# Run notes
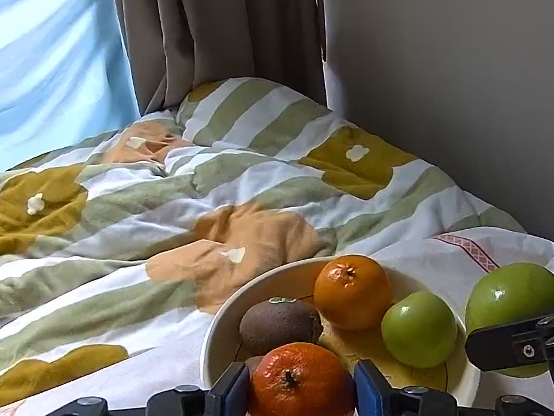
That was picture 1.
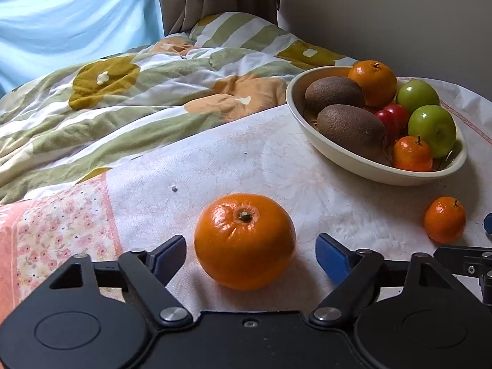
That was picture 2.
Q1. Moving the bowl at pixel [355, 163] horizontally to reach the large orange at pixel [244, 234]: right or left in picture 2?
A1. left

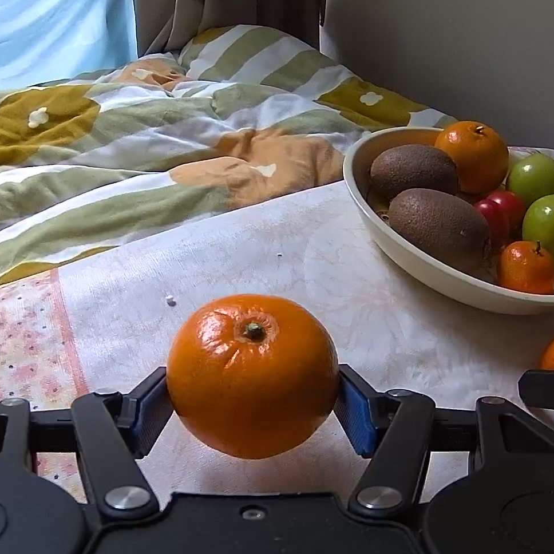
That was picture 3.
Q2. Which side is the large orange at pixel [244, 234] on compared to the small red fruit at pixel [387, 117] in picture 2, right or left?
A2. left

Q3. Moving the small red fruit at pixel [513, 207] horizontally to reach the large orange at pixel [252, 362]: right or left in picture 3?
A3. left

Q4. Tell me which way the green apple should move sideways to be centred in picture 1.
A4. left

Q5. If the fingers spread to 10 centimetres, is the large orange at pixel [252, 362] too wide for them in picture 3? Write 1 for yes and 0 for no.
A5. 0

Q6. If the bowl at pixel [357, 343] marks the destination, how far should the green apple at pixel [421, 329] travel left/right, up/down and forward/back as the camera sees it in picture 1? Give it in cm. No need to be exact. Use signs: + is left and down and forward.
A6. (4, 2, 5)

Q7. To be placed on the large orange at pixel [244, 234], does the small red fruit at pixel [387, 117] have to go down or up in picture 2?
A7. down

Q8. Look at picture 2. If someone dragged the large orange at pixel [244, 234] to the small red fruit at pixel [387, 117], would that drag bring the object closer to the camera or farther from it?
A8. farther

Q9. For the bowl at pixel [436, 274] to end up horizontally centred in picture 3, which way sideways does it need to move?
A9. left

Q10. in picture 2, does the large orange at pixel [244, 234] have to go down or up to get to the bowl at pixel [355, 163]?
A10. up

